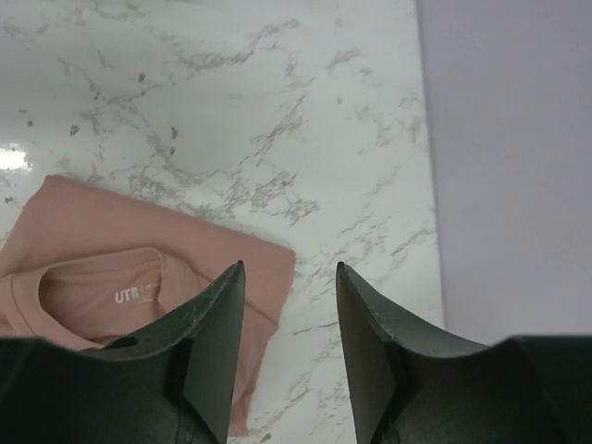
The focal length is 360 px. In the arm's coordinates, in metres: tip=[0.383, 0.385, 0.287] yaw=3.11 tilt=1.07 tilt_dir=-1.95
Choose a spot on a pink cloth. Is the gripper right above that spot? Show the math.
Pink cloth: at (80, 236)
Going straight down, the gripper lands at: (167, 267)
Offset right in the picture ≈ -0.071 m
Offset up in the picture ≈ 0.028 m
Picture right, in the arm's axes = (cos(yaw), sin(yaw)) = (cos(3.11), sin(3.11)) = (-1.000, 0.032)
Picture up, in the arm's axes = (-sin(yaw), cos(yaw)) = (-0.032, -1.000)
Move = offset right × picture right + offset up × picture up = -0.071 × (-1.000, 0.032) + 0.028 × (-0.032, -1.000) = (0.070, -0.030) m
New position = tip + move = (0.383, 0.385) + (0.070, -0.030) = (0.453, 0.355) m
Distance to move = √(0.070² + (-0.030)²) = 0.076 m
Lined up (within 0.02 m)? 0.076 ≥ 0.02, so no
